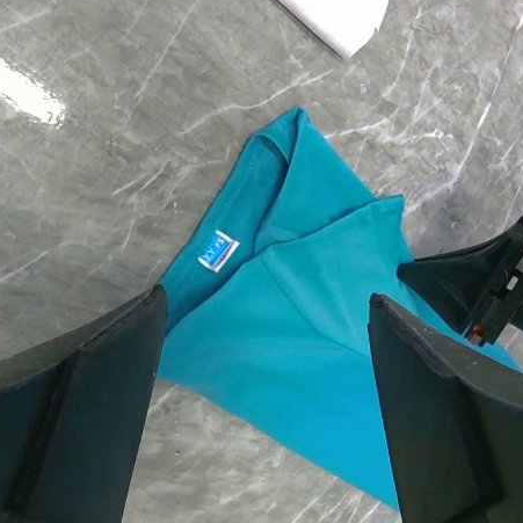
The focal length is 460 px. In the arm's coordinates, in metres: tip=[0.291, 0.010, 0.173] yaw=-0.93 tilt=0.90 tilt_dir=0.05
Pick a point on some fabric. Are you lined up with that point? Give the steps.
Fabric: pixel (267, 338)
Where the gripper would land if it went straight down: (125, 236)
Error right in the picture: about 0.095 m
Error up in the picture: about -0.081 m
Picture right, in the arm's axes = (cos(yaw), sin(yaw)) = (cos(-0.93), sin(-0.93)) = (0.598, -0.802)
Picture up, in the arm's axes = (-sin(yaw), cos(yaw)) = (0.802, 0.598)
Move = error right * picture right + error up * picture up = 0.095 * (0.598, -0.802) + (-0.081) * (0.802, 0.598) = (-0.008, -0.125) m
New position = tip + move = (0.291, 0.010) + (-0.008, -0.125) = (0.283, -0.115) m
Distance to move = sqrt((-0.008)^2 + (-0.125)^2) = 0.125 m
Lined up (within 0.02 m)? 0.125 >= 0.02, so no
